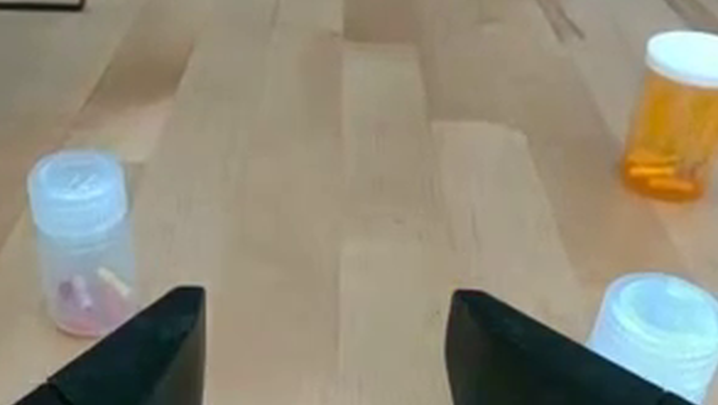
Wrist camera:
The spot at 581,244 — depth? Measure in millimetres. Answer: Measured from the camera, the spot at 581,244 is 355 mm away.
Quick one: the spot at 143,357 nearer the lens than the spot at 359,153? Reply YES or NO. Answer: YES
How far is the spot at 376,374 from me, looking through this camera? Measure in millimetres. Answer: The scene depth at the spot at 376,374 is 282 mm.
The spot at 287,106 further away than the spot at 290,197? Reply YES or NO. Answer: YES
How far back from the lens is the spot at 69,57? Measure in millimetres. Answer: Along the camera's viewing axis, the spot at 69,57 is 476 mm out.
